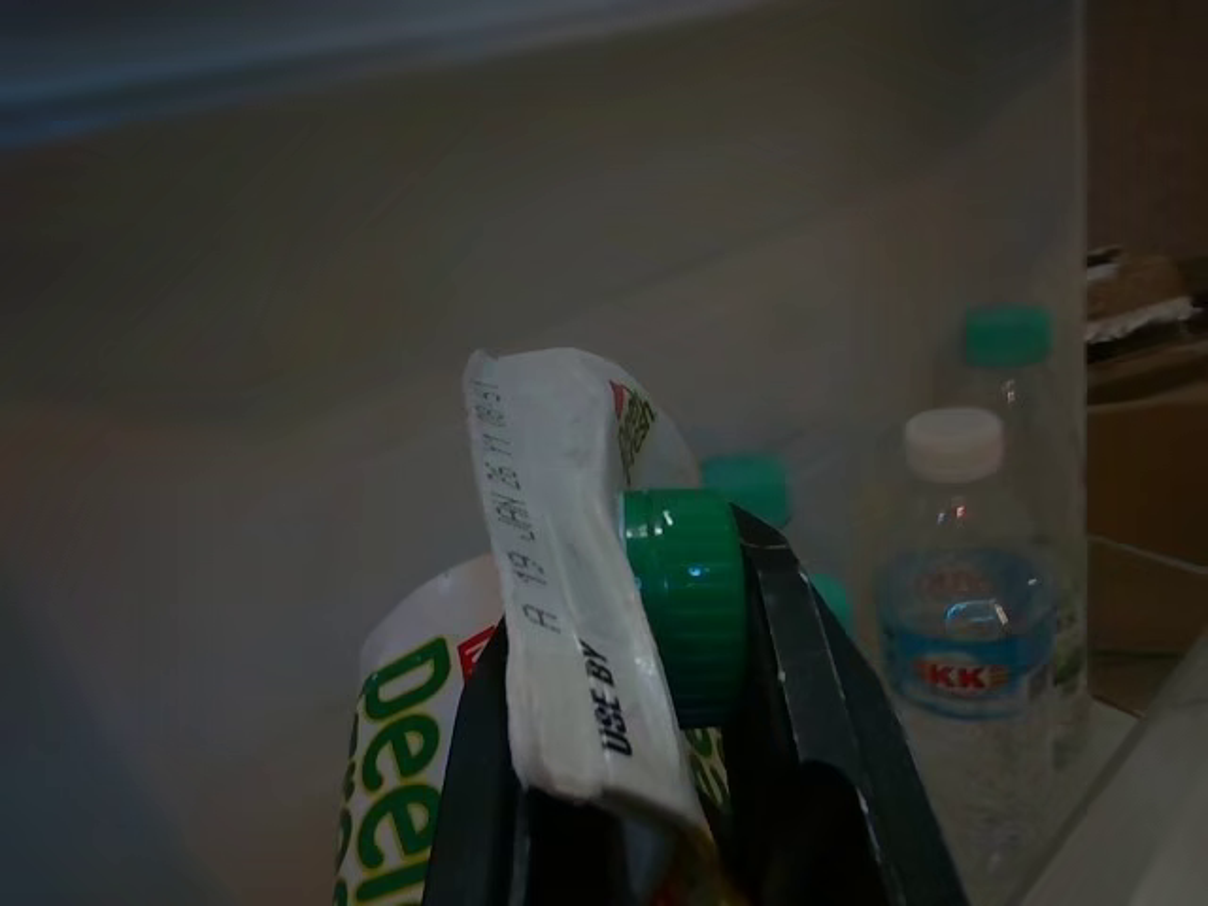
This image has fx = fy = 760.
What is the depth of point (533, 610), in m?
0.067
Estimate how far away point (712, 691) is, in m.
0.077
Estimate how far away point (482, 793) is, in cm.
6.2
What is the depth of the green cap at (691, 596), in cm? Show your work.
True size ≈ 2.6 cm
Edge pixels: (675, 489), (711, 726)
Size in pixels = √((711 − 675)² + (726 − 489)²) = 240 px
Distance from the camera = focal length × true size / size in pixels = 760 × 2.6 / 240 = 8.2 cm
